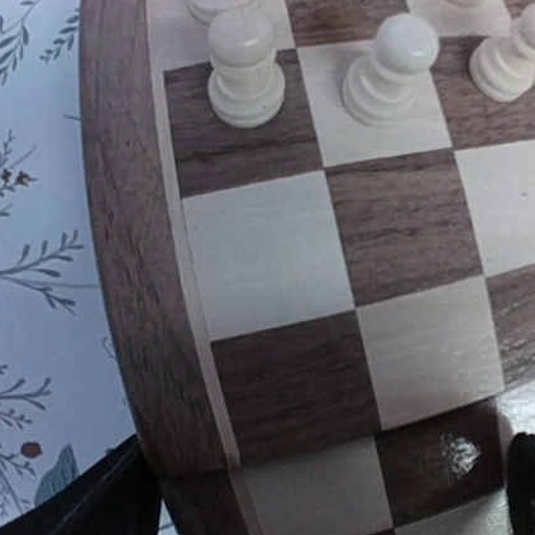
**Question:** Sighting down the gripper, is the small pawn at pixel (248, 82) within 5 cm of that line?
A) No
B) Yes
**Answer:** A) No

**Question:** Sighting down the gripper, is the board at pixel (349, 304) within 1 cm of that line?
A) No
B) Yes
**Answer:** A) No

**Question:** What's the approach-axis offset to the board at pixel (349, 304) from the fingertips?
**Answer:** 0.6 in

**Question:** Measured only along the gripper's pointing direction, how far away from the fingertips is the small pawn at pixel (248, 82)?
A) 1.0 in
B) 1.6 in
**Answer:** A) 1.0 in

